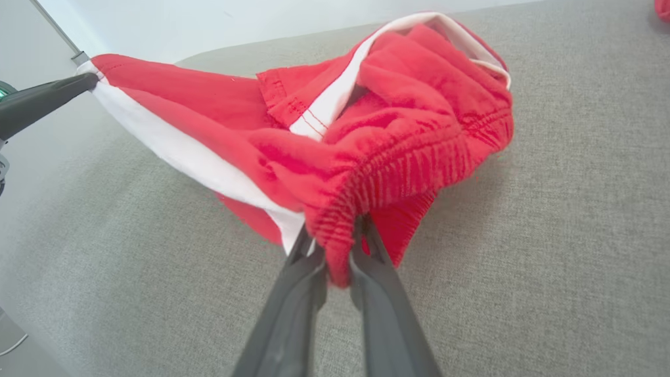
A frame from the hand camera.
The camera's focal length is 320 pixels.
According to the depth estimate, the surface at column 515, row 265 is 5.7 inches from the camera.
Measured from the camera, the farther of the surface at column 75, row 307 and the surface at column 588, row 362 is the surface at column 75, row 307.
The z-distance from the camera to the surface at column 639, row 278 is 4.9 inches.
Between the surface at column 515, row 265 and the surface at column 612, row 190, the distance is 2.4 inches.
